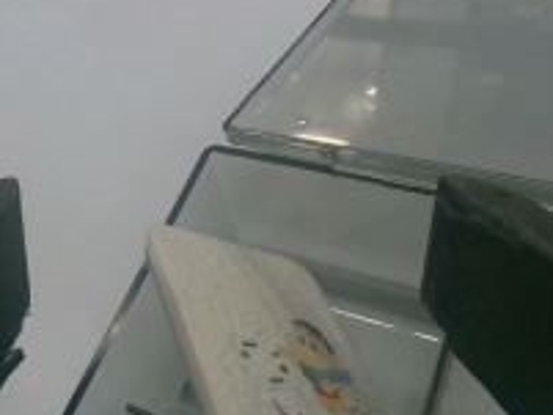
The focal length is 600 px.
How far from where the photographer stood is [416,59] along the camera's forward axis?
20.9 centimetres

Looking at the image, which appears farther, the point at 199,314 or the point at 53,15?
the point at 53,15

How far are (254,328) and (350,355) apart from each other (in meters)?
0.033

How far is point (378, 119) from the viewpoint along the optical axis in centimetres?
19.5

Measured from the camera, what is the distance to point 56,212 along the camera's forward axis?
0.647 feet

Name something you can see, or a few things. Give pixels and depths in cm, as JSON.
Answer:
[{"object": "white card", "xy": [268, 358], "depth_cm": 11.9}, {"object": "tray", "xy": [262, 223], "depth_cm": 16.1}]

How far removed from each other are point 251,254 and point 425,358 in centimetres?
5.0

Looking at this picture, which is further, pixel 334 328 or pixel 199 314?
pixel 334 328

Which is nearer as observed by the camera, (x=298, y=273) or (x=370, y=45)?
(x=298, y=273)

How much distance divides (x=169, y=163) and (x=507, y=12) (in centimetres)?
12.4

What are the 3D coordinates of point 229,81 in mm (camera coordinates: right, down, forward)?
(-18, -46, 221)

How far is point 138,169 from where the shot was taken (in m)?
0.203

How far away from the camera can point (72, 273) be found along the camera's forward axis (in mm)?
182

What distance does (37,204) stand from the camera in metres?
0.201

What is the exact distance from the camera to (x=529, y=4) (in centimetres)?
21.6

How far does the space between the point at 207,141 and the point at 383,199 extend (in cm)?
8.5

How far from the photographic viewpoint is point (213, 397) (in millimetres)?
102

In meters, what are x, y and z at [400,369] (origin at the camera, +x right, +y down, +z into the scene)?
(0.029, 0.040, 0.151)
